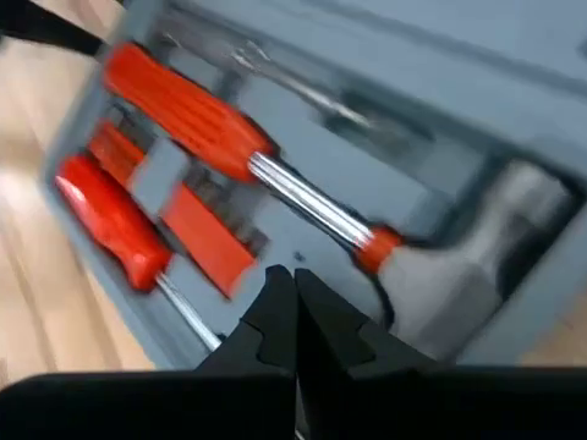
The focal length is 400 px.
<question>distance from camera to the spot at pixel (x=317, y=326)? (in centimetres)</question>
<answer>Its depth is about 7.6 centimetres.</answer>
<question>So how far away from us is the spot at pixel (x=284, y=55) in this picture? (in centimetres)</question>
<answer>The depth is 13.9 centimetres.</answer>
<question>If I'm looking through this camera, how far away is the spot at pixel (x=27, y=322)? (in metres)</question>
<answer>About 0.218 metres from the camera.</answer>
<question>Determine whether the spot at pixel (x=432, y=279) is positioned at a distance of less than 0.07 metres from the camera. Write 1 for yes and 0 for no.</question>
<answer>0</answer>
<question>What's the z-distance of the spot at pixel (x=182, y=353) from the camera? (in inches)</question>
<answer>The camera is 5.2 inches from the spot at pixel (x=182, y=353).</answer>
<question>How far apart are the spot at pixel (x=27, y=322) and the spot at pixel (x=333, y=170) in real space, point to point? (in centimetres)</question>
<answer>20.7 centimetres</answer>
